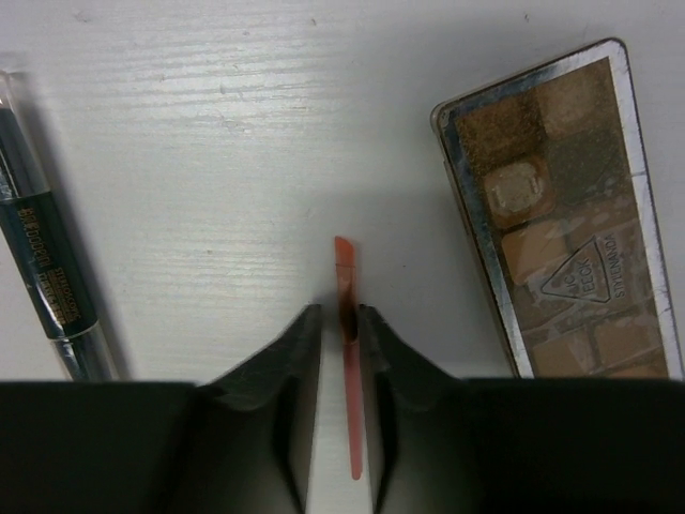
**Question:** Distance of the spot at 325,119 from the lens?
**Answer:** Approx. 5.1 in.

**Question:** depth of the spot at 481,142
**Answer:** Approx. 4.8 in.

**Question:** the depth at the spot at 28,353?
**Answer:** Approx. 6.5 in.

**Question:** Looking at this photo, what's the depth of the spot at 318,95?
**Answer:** Approx. 5.0 in.

